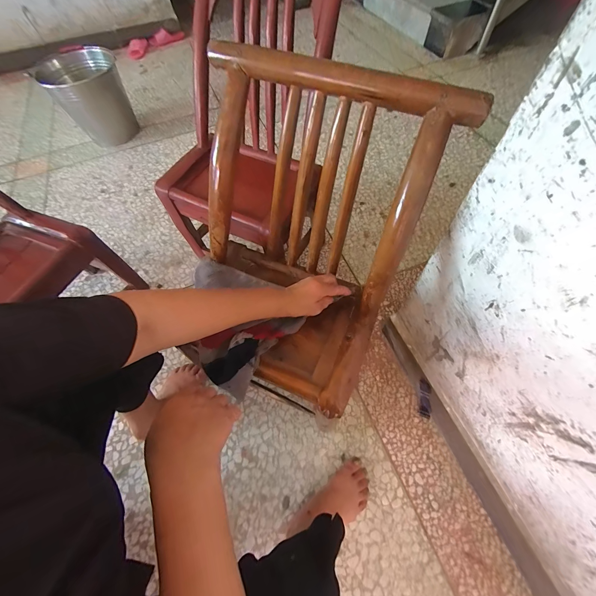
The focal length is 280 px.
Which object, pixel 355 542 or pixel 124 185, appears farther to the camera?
pixel 124 185

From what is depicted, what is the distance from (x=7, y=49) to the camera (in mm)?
1732

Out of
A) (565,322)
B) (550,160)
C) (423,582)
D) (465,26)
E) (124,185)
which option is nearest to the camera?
(550,160)

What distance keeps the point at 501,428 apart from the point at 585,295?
0.33 metres

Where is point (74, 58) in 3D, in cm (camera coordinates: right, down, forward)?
(-99.4, -107.3, 123.2)

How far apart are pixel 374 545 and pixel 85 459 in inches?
25.02

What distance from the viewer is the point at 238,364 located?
49.3 centimetres

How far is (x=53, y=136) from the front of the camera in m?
1.39

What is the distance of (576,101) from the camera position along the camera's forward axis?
23.3 centimetres

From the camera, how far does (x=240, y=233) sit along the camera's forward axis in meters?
0.68

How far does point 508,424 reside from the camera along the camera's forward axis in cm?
48.0

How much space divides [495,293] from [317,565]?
43.8cm

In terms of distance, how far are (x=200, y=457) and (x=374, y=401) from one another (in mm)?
589

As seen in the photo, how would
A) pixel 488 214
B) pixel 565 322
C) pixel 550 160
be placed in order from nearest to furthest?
pixel 550 160 → pixel 565 322 → pixel 488 214

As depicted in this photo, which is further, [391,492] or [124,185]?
[124,185]

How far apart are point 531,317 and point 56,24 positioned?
2.78 metres

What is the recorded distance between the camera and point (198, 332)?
41.7 centimetres

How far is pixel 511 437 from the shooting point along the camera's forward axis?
48.7cm

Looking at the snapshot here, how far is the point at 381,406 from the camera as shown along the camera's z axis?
75.2cm

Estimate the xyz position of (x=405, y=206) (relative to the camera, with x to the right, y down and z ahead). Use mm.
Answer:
(150, -127, 380)

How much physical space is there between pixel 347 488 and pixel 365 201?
3.110 feet

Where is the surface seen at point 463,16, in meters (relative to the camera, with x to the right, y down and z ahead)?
(0.929, -1.576, 1.483)
